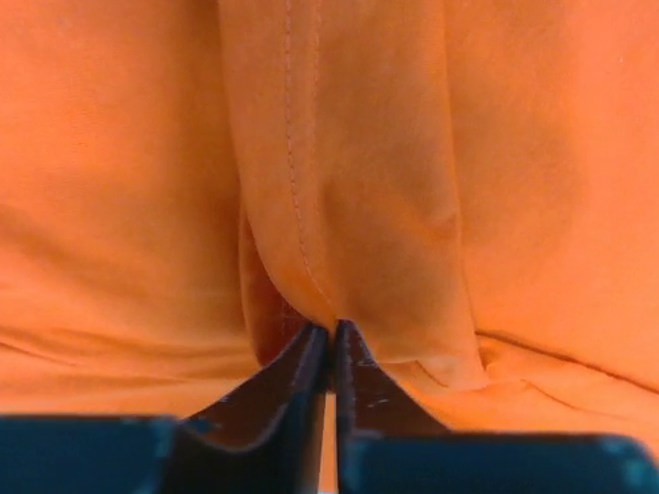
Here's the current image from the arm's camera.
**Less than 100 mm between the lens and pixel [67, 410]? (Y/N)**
N

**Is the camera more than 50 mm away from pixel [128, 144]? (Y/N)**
Y

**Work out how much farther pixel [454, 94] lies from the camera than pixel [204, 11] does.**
approx. 25 mm

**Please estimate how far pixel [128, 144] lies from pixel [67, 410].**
approx. 83 mm

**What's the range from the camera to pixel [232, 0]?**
approx. 99 mm

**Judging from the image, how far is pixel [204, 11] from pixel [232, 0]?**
approx. 6 mm

